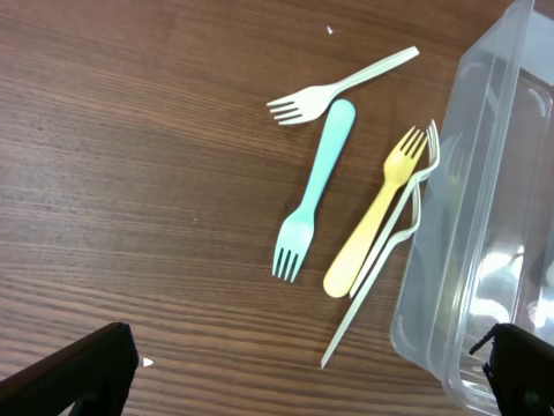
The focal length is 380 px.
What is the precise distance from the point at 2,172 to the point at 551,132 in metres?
0.470

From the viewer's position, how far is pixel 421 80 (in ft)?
1.103

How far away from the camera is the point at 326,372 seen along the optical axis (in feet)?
0.912

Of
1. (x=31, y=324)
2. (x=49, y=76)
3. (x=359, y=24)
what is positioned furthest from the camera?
(x=359, y=24)

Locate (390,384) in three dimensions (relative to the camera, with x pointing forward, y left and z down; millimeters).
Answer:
(283, -89, 137)

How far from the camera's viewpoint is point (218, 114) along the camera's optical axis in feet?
0.985

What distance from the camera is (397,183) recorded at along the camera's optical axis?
0.308m

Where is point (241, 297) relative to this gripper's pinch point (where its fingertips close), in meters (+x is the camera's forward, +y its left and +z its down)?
(0.184, 0.034, 0.032)

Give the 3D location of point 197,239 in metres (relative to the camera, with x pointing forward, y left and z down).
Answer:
(0.281, 0.057, 0.023)

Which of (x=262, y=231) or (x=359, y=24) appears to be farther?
(x=359, y=24)

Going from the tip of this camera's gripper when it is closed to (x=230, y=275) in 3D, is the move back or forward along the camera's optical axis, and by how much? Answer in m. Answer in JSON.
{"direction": "forward", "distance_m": 0.185}

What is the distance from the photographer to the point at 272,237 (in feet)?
0.951

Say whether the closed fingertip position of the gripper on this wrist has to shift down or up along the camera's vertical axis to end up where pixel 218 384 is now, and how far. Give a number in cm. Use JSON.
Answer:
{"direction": "down", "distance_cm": 8.9}

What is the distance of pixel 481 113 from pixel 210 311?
255 mm

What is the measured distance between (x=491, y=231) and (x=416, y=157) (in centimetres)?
9.7

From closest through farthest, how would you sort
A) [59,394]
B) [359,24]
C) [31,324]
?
[59,394], [31,324], [359,24]

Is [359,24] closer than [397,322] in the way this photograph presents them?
No

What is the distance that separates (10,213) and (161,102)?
0.126 m

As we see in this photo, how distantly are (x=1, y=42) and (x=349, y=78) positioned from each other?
26.0cm

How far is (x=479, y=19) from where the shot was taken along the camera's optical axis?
1.183 ft

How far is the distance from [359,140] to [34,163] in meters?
0.243

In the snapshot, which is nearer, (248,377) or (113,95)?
(248,377)

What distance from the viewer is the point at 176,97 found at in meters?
0.298

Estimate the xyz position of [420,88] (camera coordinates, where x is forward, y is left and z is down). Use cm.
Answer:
(33.5, -13.3, -11.1)

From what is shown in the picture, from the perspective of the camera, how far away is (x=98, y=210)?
27.5 cm

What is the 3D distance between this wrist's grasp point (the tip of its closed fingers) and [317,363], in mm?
202

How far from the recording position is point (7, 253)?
0.262 m
